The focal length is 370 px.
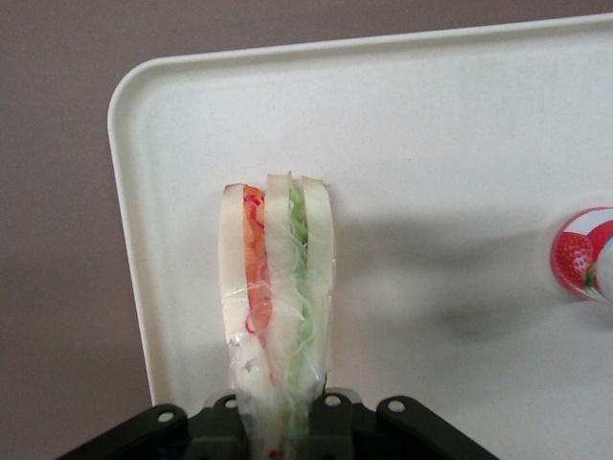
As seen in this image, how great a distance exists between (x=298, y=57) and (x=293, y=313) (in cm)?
13.3

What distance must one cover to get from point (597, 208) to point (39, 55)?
1.023 ft

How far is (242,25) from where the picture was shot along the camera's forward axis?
19.4 cm

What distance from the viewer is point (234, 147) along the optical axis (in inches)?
7.89

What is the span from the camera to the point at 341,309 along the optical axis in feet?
0.700

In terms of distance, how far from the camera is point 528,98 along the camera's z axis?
0.625 feet

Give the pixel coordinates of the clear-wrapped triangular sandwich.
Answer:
(277, 287)

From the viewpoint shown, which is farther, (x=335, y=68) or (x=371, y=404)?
(x=371, y=404)

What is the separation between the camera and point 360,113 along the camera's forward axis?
195 mm

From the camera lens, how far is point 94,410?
237 millimetres

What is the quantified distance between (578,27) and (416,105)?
8.4 centimetres

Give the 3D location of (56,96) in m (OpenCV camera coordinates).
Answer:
(-0.140, -0.077, 0.205)

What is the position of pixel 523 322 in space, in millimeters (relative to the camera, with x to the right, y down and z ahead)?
(122, 50, 211)

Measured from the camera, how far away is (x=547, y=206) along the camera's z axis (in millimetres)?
199

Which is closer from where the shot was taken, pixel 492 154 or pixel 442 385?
pixel 492 154

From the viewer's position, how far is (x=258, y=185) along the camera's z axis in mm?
203

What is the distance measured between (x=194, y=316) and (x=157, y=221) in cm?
5.9

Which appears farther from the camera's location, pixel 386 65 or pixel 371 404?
pixel 371 404
